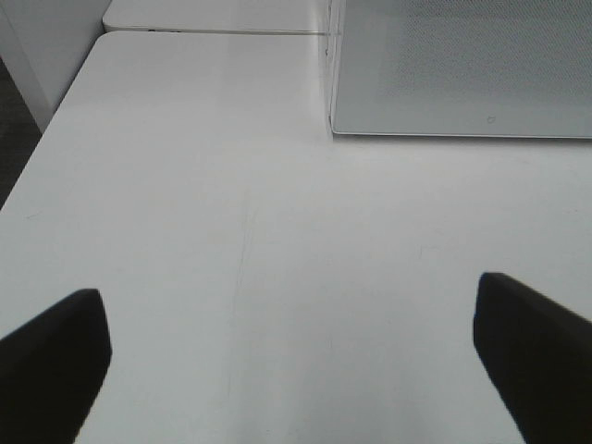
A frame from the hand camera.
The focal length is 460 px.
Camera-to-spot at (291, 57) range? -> about 654mm
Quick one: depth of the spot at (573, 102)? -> about 498mm
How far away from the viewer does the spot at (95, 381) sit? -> about 113mm
